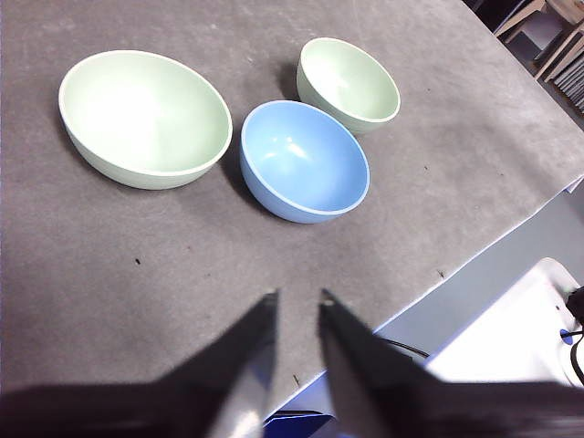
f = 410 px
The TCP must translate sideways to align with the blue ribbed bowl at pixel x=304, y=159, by 6mm right.
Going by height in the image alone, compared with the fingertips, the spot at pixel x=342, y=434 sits lower.
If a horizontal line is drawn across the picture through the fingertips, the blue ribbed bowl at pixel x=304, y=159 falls above it.
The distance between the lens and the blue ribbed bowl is 463mm.
